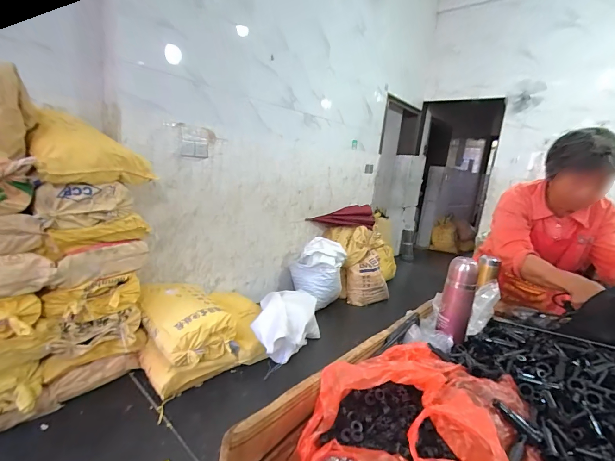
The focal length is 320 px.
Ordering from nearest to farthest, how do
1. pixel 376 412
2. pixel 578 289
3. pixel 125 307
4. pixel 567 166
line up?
1. pixel 376 412
2. pixel 578 289
3. pixel 567 166
4. pixel 125 307

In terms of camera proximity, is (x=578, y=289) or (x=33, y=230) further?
(x=33, y=230)

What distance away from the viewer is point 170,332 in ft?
5.261

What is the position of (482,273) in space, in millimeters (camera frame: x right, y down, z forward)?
(564, 138, 1025)

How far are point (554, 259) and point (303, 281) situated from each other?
1.838 meters

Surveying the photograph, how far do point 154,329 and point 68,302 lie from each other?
0.440 m

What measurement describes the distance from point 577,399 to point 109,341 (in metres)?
1.768

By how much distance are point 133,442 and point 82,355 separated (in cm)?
46.7

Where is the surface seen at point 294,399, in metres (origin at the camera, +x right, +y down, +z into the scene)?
(-0.020, 0.251, 0.472)

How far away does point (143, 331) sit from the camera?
5.588 feet

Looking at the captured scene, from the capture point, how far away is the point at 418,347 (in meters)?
0.609

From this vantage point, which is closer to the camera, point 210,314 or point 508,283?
point 508,283

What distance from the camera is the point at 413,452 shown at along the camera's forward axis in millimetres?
415

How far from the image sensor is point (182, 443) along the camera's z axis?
131.2 cm

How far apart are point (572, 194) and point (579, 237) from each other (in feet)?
0.635

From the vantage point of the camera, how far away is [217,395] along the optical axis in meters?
1.593

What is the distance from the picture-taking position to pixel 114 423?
4.580 ft

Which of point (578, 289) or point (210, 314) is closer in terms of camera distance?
point (578, 289)

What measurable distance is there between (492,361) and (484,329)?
0.164m

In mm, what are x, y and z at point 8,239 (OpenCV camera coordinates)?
(-1110, 32, 1180)

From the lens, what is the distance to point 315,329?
86.43 inches

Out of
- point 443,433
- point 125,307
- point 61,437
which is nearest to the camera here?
point 443,433

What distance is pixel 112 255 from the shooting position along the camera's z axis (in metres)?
1.504
